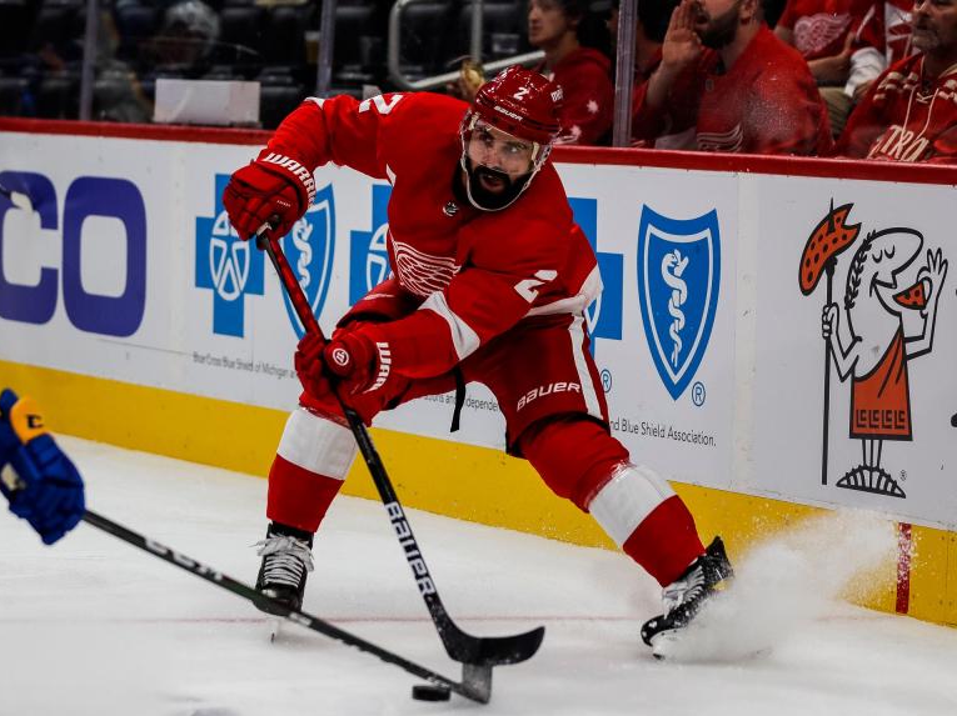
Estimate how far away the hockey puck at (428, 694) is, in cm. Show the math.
Endpoints: (411, 692), (451, 695)
True size ≈ 6.8 cm
Size in pixels = √((451 - 411)² + (695 - 692)²) = 40 px
Focal length ≈ 3790 px
Depth = focal length × true size / size in pixels = 3790 × 6.8 / 40 = 644.3 cm
